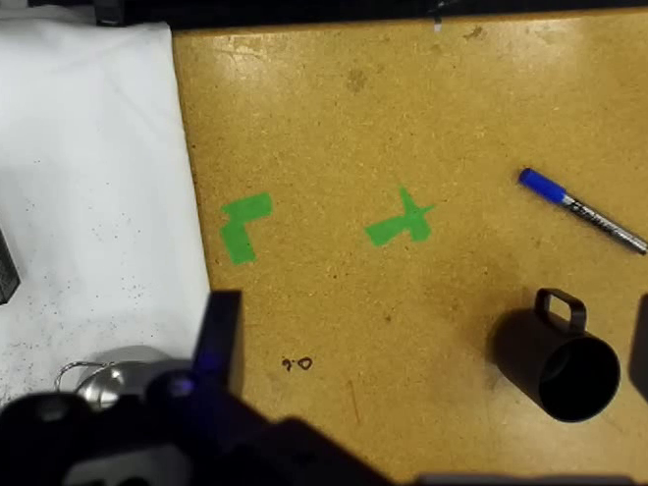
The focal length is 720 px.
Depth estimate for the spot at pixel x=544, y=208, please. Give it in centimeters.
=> 72.9 centimeters
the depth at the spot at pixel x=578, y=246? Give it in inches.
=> 29.4 inches
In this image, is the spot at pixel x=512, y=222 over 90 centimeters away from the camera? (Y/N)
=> N
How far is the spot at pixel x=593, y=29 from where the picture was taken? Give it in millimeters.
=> 695 millimeters
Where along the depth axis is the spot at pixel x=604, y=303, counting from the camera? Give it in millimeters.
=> 769 millimeters
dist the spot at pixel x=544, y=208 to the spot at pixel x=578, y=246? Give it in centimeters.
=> 5.9 centimeters
